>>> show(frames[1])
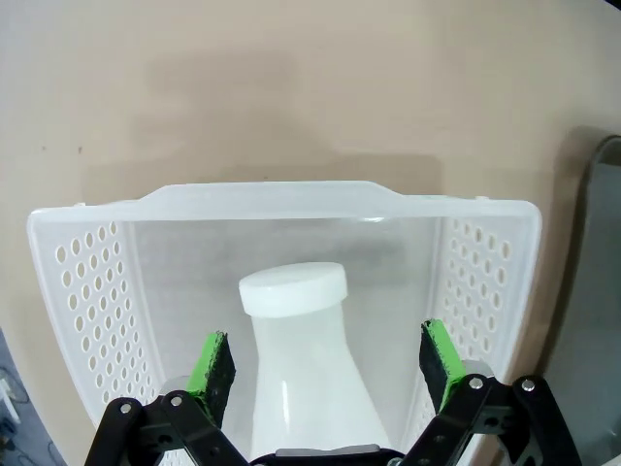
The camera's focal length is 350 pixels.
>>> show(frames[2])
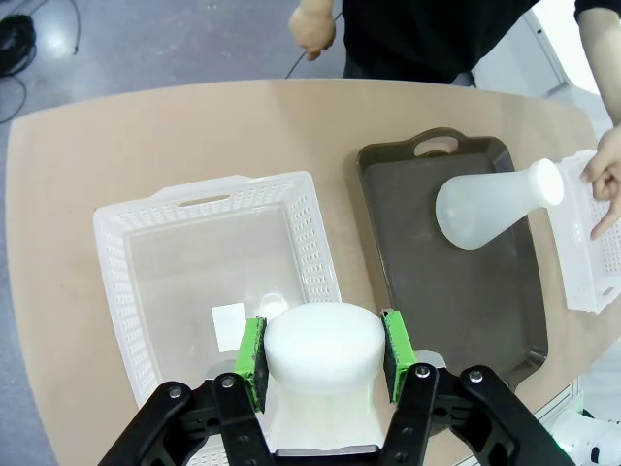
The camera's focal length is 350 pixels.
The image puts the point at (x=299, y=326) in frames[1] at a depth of 14.7 cm.
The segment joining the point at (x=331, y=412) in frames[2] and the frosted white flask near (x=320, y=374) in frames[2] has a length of 2.0 cm.
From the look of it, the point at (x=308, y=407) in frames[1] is 15.4 cm from the camera.
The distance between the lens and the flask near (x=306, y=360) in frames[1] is 15.1 cm.
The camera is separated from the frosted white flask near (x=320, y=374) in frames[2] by 11.9 cm.
